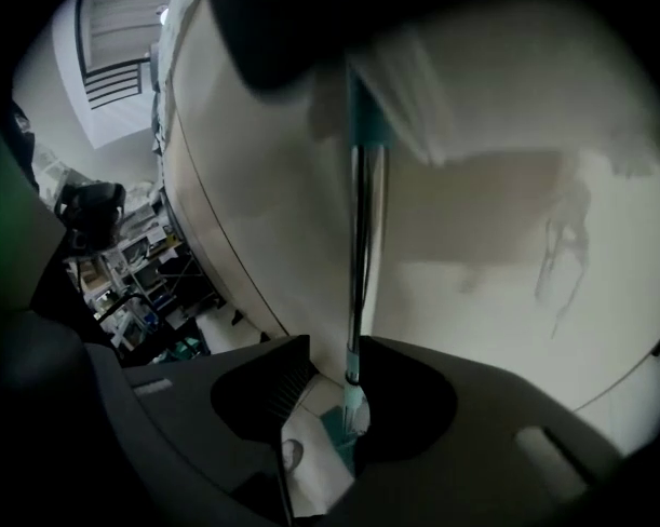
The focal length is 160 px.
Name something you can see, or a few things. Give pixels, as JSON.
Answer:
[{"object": "handle", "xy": [362, 233]}]

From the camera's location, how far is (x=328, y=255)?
0.212 metres

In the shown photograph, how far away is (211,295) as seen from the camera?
5.965 feet

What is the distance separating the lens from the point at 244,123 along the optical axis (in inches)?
6.37

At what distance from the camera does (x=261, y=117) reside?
0.142 m

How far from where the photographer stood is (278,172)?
7.03 inches

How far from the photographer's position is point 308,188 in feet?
0.547

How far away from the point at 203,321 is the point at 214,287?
0.434 meters

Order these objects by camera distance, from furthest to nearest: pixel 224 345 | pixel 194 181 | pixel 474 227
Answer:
1. pixel 224 345
2. pixel 194 181
3. pixel 474 227

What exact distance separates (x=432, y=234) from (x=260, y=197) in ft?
0.766

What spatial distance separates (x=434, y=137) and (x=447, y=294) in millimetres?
138

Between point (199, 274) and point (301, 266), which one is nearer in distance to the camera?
point (301, 266)

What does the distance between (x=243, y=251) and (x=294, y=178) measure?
31.6 centimetres

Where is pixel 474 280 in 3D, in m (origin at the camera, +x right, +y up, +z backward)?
(0.128, -0.016, -0.115)

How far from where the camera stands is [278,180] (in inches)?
7.38

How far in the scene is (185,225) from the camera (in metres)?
1.201

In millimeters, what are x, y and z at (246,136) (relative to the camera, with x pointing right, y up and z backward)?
(-114, 172, -173)

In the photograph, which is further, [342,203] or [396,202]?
[342,203]
